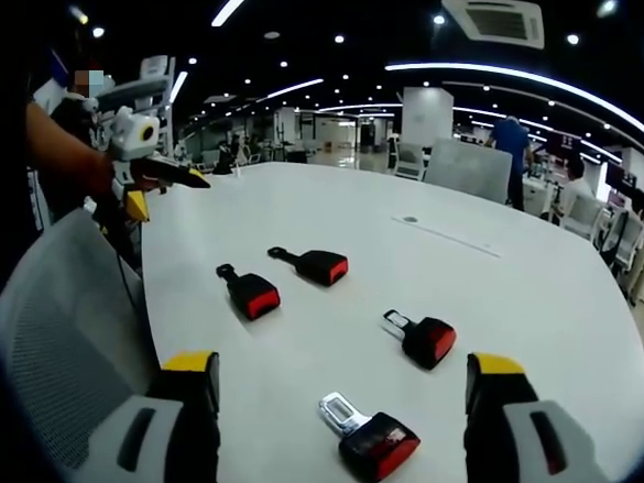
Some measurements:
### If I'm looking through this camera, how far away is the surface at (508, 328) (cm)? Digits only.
22.3

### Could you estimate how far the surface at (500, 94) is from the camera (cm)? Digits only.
345.1

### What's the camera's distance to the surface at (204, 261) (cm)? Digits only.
40.2

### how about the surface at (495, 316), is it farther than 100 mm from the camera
Yes

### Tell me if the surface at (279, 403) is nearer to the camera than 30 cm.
Yes

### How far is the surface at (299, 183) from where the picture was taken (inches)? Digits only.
39.6

